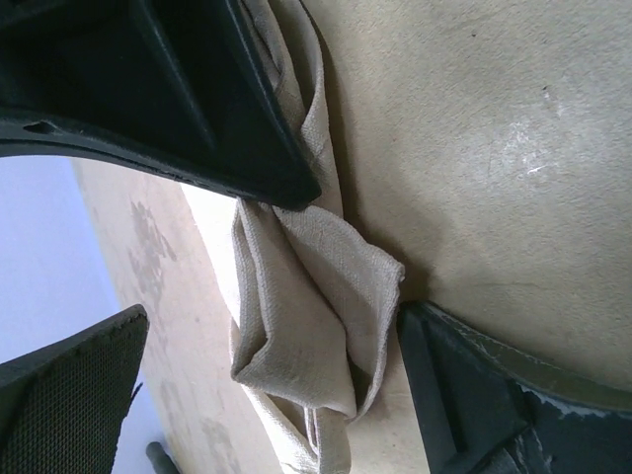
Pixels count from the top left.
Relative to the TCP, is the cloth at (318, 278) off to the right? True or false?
True.
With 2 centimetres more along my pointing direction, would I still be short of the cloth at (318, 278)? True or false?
False.
